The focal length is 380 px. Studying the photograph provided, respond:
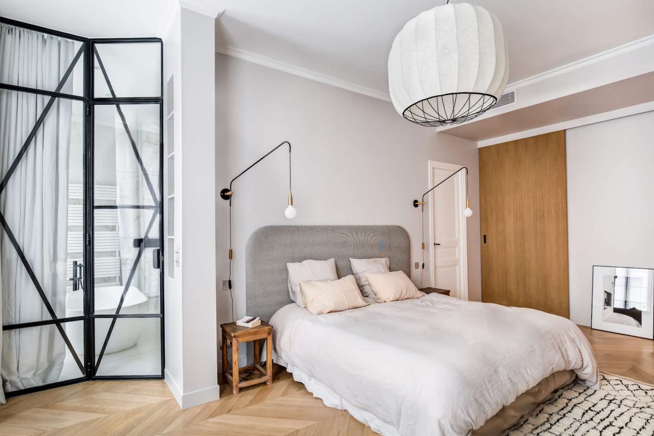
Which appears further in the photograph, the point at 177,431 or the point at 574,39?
the point at 574,39

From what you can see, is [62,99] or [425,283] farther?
[425,283]

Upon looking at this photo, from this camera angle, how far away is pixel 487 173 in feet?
17.7

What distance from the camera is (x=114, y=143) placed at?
302 cm

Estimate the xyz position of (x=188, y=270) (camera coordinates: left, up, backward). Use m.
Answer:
(0.95, -0.36, -2.57)

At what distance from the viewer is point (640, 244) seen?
4.03 meters

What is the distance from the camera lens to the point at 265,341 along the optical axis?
324cm

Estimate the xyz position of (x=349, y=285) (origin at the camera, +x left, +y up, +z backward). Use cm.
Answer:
(-19, -59, -326)

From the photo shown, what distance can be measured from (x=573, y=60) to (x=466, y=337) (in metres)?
2.94

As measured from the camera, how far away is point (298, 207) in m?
3.58

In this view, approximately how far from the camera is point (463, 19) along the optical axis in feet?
5.50

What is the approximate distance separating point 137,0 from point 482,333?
10.4ft

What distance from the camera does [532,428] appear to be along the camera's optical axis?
2.22m

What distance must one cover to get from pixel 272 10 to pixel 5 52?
1.94 m

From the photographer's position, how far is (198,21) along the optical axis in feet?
8.67

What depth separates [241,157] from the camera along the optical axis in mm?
3252

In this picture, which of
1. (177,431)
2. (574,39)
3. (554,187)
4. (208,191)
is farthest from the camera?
(554,187)

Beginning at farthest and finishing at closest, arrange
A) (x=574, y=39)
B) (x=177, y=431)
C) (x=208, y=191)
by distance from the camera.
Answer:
(x=574, y=39) > (x=208, y=191) > (x=177, y=431)

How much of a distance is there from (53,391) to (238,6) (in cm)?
310

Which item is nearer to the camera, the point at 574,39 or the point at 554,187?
the point at 574,39

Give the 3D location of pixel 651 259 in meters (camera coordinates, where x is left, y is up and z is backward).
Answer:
(-3.43, -0.44, -3.95)

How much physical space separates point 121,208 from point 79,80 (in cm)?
106

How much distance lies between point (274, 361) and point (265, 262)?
0.83 meters
